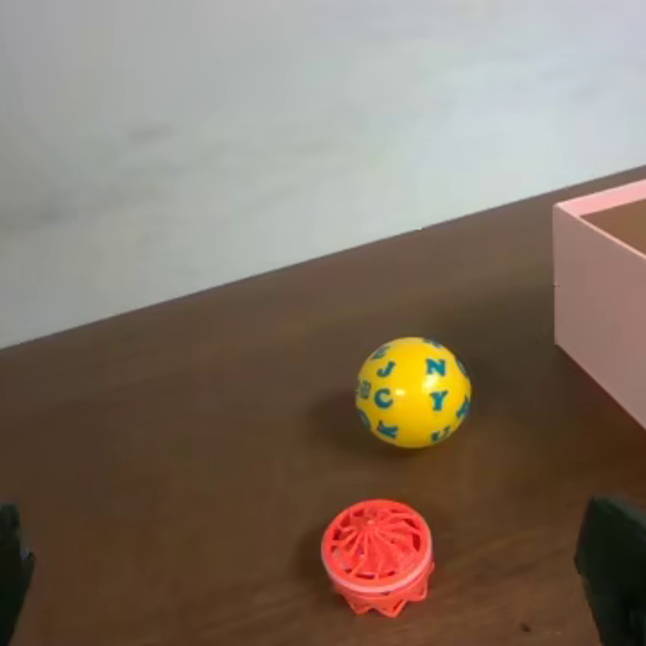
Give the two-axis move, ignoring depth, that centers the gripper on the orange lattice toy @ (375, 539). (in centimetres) 3.1 centimetres right; 13.9 centimetres down
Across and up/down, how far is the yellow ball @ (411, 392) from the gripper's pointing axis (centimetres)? 5.5 centimetres right; 10.1 centimetres down
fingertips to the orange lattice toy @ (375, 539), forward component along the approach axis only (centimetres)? 13.0 centimetres
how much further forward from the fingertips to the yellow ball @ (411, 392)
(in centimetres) 19.8 centimetres
